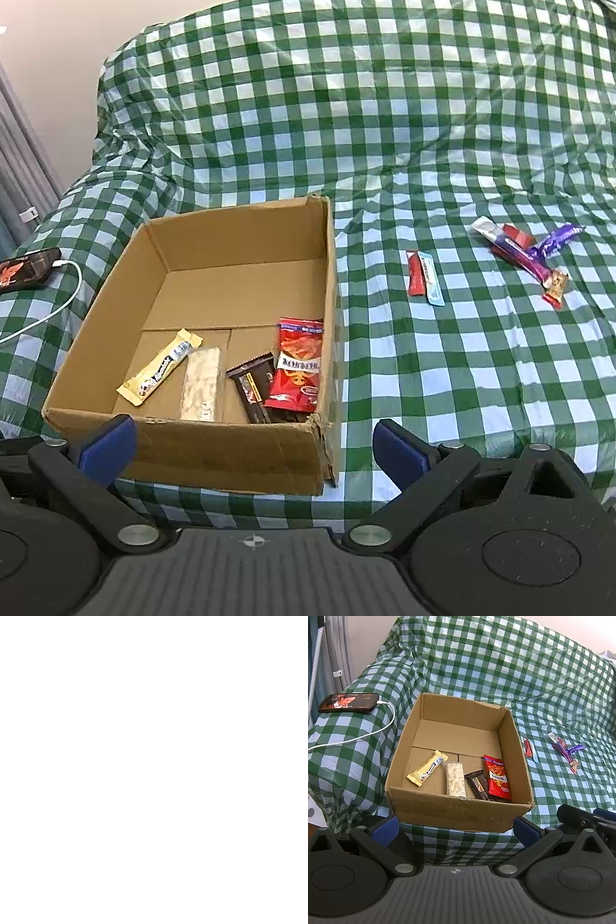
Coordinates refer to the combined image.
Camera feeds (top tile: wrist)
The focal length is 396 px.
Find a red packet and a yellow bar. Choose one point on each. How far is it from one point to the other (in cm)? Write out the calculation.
Red packet: at (297, 371), depth ≈ 42.0 cm
Yellow bar: at (159, 365), depth ≈ 47.1 cm
Offset in the image plane ≈ 16.2 cm
Depth offset = 47.1 − 42.0 = 5.1 cm
Straight-line distance = √(offset in the image plane² + depth offset²) = √(16.2² + 5.1²) = 17.0 cm
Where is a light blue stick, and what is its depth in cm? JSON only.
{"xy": [432, 281], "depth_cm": 51.2}
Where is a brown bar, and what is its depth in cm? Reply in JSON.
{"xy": [254, 392], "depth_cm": 41.5}
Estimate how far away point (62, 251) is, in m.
0.544
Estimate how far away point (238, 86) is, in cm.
68.8
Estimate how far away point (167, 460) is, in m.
0.368
